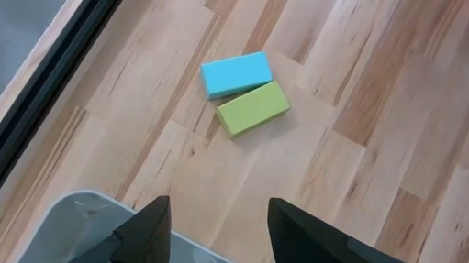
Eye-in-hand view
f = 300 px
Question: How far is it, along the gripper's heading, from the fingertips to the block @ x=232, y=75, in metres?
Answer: 0.183 m forward.

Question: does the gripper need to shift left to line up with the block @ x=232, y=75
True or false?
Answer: False.

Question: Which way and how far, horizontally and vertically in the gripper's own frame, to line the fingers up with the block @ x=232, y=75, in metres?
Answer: 0.018 m right / 0.036 m up.

